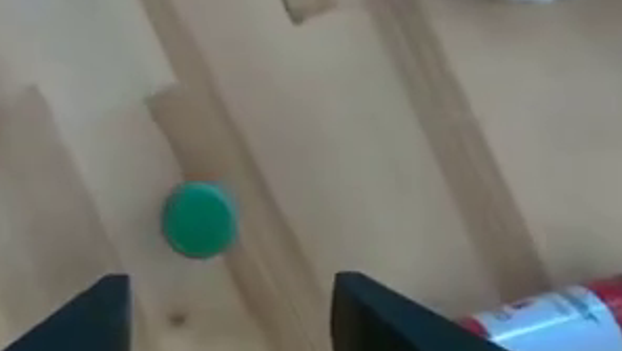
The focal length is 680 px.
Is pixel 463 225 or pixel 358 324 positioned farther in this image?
pixel 463 225

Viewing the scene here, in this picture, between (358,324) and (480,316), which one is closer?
(358,324)

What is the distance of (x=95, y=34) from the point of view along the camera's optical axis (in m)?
0.226

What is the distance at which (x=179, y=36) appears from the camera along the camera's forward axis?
23.1 centimetres

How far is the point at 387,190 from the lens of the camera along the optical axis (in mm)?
244

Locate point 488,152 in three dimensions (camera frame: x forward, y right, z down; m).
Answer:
(0.251, 0.059, -0.008)

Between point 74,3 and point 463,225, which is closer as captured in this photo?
point 74,3

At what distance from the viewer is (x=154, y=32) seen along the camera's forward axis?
23.0 cm

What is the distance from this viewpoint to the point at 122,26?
0.227 meters

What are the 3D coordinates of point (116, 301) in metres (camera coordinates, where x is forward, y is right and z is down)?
(0.090, -0.026, 0.017)

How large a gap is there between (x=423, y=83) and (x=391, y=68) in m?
0.012

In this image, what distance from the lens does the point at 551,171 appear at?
256 millimetres

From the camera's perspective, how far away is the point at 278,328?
0.770ft

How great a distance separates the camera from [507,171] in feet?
0.828

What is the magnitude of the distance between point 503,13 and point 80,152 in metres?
0.153

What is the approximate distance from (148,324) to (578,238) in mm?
152
